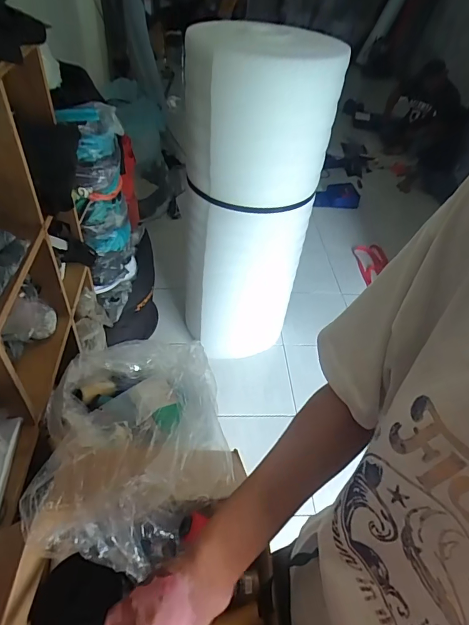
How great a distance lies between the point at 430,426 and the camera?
0.26m

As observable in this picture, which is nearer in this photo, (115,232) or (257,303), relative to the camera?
(115,232)

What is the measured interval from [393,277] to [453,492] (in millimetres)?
162

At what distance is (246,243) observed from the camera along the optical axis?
4.731 ft

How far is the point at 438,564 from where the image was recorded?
0.28 metres

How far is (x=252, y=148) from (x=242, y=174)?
10.2 cm

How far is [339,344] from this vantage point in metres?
0.41

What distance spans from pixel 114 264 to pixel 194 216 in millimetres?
354

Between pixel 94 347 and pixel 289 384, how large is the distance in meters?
0.86

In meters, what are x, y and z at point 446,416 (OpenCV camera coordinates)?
(0.134, 0.066, 0.255)

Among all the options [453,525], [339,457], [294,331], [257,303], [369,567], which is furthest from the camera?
[294,331]

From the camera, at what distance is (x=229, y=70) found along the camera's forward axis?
108.0cm

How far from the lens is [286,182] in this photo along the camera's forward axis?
1479 millimetres

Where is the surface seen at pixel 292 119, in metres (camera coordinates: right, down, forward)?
(0.186, -0.614, 1.282)

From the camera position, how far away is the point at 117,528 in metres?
0.63

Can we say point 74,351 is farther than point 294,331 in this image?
No

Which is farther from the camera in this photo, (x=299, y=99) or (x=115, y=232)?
(x=115, y=232)

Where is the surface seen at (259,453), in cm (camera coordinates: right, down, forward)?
(10.2, 56.7, 162.3)

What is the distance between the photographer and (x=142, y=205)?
2573 mm

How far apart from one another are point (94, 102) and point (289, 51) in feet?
1.79

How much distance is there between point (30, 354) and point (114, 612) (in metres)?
0.81

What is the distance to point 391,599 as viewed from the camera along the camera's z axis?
31.8 cm

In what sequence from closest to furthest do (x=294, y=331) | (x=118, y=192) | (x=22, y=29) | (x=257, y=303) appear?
(x=22, y=29), (x=118, y=192), (x=257, y=303), (x=294, y=331)
